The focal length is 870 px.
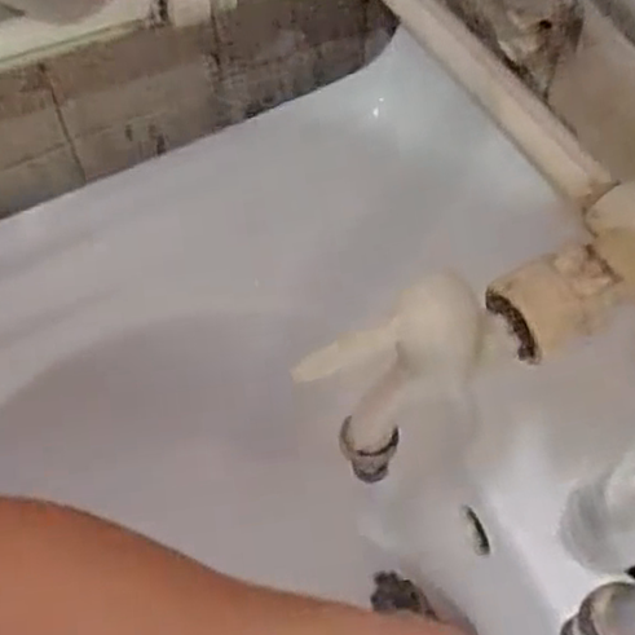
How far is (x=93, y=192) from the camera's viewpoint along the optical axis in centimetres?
48.9

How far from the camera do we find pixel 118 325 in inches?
19.49

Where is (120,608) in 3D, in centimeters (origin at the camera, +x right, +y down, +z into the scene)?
(-7.9, 11.6, 35.2)

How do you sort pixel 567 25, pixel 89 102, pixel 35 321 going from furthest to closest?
pixel 89 102 → pixel 35 321 → pixel 567 25

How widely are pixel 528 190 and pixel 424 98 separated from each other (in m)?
0.079

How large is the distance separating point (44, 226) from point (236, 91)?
19.1 centimetres

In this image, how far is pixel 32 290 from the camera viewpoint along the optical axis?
48.5 centimetres

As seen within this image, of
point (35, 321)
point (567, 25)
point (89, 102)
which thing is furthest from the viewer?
point (89, 102)

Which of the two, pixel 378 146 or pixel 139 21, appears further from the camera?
pixel 378 146

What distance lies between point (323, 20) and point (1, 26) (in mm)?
241

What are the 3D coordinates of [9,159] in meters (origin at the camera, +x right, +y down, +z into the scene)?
(-0.201, -0.103, 0.551)

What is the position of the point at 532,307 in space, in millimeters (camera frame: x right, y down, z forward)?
(84, -4, 351)

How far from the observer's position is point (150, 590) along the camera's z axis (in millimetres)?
362

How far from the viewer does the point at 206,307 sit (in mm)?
502

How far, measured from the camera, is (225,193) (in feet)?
1.647

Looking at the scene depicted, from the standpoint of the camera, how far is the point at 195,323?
1.639 ft

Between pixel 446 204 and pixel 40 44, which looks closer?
pixel 40 44

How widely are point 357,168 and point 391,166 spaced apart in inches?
0.77

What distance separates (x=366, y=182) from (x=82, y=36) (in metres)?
0.179

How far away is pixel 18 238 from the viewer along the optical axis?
18.99 inches

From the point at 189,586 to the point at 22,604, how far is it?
0.075m

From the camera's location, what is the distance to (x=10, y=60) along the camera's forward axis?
1.416ft
